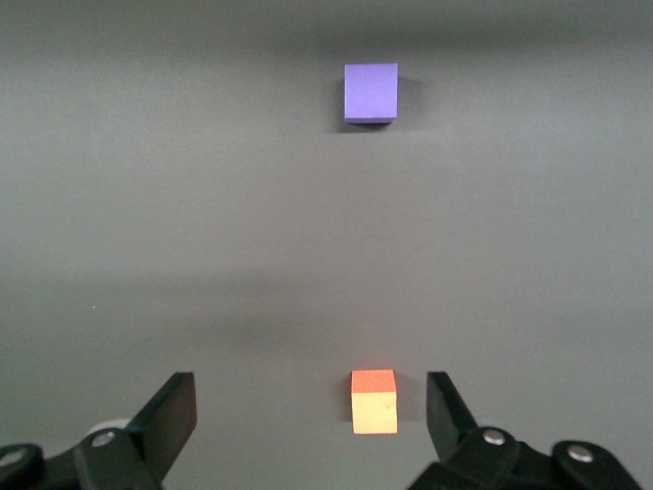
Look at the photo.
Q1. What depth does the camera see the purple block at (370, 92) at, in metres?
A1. Around 0.47 metres

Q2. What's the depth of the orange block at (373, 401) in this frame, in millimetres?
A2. Around 542 millimetres

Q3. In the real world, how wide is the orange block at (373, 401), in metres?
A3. Around 0.06 metres

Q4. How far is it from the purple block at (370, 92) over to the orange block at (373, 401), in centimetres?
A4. Around 40 centimetres

